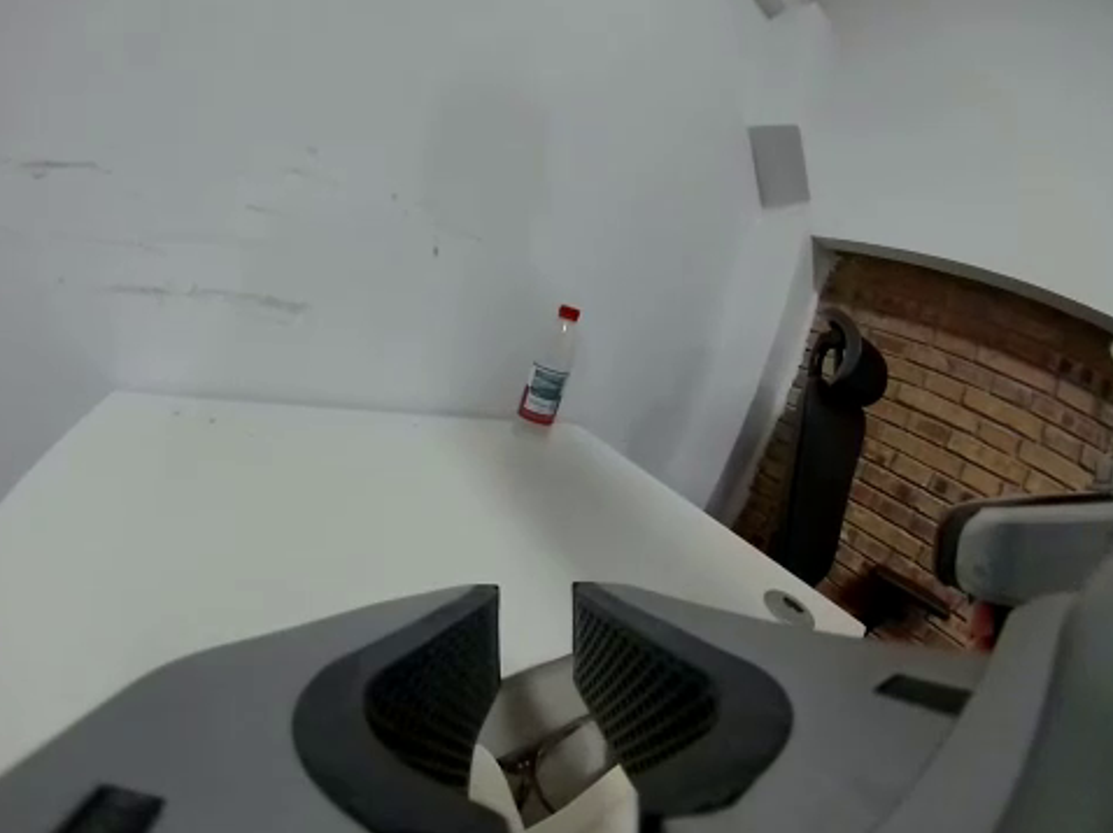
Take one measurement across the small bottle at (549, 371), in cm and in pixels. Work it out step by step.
Real size ~ 19.8 cm
Edge pixels: (533, 422), (571, 307)
Size in the image = sqrt((571 - 533)**2 + (422 - 307)**2) = 121 px
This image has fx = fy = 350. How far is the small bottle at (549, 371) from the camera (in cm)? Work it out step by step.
Distance = focal length * real size / size in the image = 350 * 19.8 / 121 = 57.3 cm
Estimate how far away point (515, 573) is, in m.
0.30
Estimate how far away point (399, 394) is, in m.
0.56
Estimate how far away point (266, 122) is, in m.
0.31
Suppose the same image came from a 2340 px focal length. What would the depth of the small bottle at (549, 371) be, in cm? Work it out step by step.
Distance = focal length * real size / size in the image = 2340 * 19.8 / 121 = 382.9 cm
